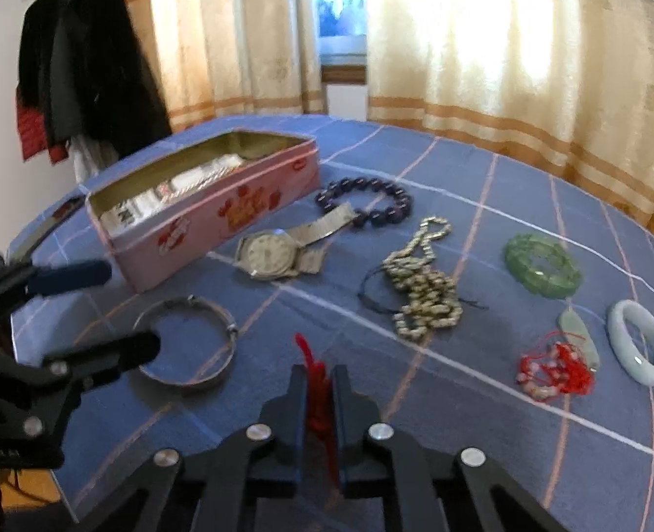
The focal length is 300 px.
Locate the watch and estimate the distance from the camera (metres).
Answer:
[275, 253], 0.191 metres

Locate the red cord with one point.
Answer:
(317, 395)

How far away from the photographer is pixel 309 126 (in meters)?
0.46

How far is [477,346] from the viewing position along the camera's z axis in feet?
0.46

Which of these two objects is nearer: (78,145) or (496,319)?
(496,319)

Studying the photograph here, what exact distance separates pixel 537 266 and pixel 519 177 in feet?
0.70

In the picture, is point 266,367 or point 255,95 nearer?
point 266,367

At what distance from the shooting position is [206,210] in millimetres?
201

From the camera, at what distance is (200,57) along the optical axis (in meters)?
0.88

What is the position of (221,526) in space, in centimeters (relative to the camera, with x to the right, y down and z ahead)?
(-2.0, 4.9, 3.8)

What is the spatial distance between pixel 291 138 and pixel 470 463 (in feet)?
0.96

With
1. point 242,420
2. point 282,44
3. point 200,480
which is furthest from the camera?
point 282,44

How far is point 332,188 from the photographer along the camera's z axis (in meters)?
0.27

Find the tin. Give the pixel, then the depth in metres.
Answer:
[207, 208], 0.201 metres

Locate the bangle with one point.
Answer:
(188,341)

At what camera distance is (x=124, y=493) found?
0.04 metres

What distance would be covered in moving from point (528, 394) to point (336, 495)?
0.10m

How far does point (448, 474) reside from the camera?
0.192ft

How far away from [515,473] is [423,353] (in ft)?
0.25

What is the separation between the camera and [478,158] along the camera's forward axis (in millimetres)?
356

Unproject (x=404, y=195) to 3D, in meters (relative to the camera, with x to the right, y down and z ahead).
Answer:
(0.068, -0.063, 0.254)
